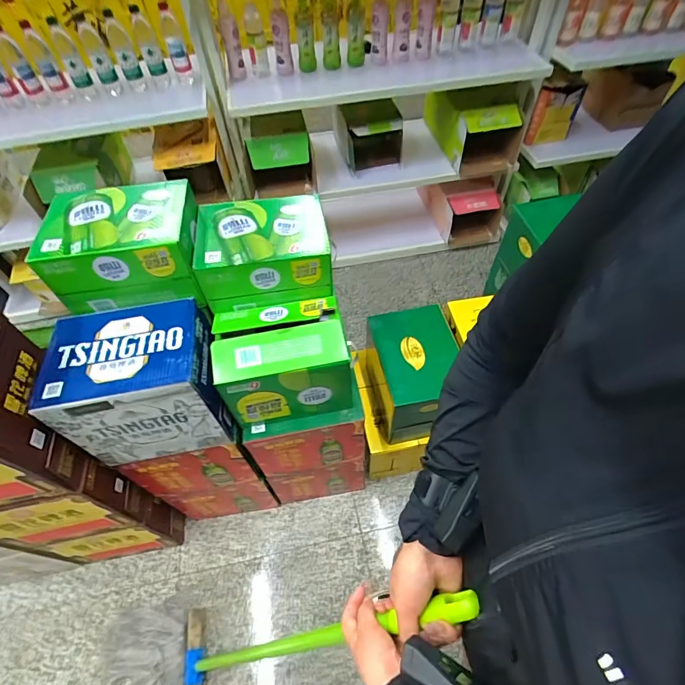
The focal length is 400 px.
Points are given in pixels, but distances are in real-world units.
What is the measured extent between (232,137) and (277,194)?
400 millimetres

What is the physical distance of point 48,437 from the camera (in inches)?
30.22

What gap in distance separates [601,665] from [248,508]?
131.8 cm

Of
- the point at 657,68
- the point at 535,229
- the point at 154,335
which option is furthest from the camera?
the point at 657,68

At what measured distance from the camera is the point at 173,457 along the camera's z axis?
954mm

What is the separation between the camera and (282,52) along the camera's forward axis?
1602 millimetres

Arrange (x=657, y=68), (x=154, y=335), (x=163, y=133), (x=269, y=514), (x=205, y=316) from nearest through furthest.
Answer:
(x=154, y=335)
(x=205, y=316)
(x=269, y=514)
(x=163, y=133)
(x=657, y=68)

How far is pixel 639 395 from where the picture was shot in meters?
0.17

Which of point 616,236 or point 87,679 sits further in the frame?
point 87,679

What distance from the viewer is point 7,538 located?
0.96 m

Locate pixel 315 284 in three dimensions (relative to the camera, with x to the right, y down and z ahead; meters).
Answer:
(-0.059, -0.128, 0.881)

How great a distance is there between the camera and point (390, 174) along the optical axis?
1.88 m

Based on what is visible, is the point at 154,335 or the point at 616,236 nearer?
the point at 616,236

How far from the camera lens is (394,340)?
1.12 meters

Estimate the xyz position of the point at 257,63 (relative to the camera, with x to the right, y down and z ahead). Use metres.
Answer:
(-0.331, -1.083, 1.558)

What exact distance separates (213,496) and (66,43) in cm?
158.6

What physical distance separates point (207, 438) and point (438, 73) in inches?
73.48

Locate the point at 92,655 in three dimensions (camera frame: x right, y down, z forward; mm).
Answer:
(-732, 915, 1174)

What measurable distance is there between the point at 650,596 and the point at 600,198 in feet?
0.70

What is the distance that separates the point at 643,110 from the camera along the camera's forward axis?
1.94 metres

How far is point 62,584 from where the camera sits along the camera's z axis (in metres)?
1.29

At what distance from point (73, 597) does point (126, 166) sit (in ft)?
5.76

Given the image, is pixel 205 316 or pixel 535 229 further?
pixel 535 229
